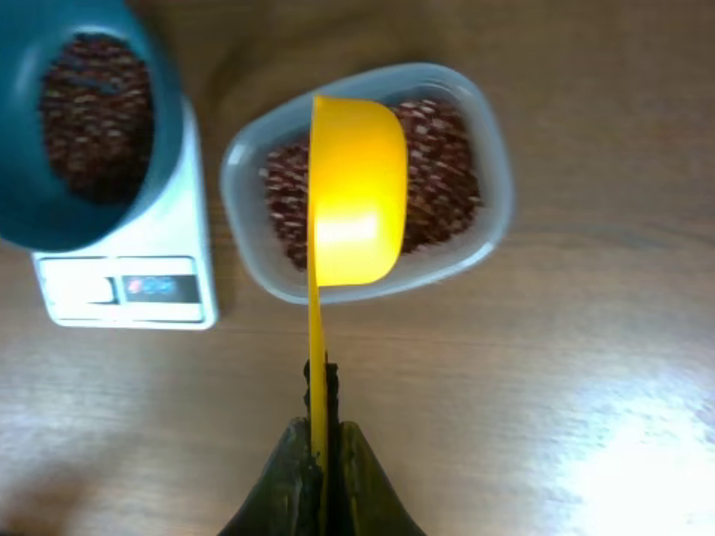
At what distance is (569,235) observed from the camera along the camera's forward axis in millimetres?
331

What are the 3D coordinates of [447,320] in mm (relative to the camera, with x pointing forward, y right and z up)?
(357, 65, -39)

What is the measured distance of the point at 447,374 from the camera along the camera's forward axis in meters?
0.365

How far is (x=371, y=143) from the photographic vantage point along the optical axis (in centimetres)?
14.4

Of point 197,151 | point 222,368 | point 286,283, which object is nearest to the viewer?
point 286,283

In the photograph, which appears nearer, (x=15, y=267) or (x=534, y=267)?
(x=534, y=267)

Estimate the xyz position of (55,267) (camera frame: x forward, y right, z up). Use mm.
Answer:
(382, -248, 1)

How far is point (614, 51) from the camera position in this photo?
0.306 meters

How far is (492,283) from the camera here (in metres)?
0.346

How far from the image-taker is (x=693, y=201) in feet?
1.034

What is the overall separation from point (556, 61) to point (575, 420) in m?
0.247

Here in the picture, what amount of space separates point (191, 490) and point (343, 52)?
1.281ft

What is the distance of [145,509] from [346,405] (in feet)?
0.766

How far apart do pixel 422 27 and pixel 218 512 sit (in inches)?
16.94

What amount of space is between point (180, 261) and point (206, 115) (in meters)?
0.111

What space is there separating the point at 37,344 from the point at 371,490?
46.9cm

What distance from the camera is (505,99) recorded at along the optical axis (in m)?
0.321

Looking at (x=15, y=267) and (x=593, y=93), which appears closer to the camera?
(x=593, y=93)

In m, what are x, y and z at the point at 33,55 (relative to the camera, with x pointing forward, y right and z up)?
(0.319, -0.223, 0.147)

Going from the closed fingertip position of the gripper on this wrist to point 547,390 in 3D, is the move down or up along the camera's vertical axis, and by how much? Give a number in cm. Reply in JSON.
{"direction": "down", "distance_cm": 5.4}

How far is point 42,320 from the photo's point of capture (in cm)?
42.1

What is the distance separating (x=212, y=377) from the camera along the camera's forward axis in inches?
15.79

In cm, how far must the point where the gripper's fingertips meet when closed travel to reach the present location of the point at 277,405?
31.6

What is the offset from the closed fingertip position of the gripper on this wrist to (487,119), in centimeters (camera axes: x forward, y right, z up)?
(16.6, 7.4, 11.3)

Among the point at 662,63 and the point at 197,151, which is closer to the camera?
the point at 662,63

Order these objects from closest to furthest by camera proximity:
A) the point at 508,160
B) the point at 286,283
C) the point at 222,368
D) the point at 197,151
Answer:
the point at 286,283 < the point at 508,160 < the point at 197,151 < the point at 222,368

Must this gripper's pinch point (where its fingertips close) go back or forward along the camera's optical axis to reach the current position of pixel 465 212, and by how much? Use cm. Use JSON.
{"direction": "forward", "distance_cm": 20.8}
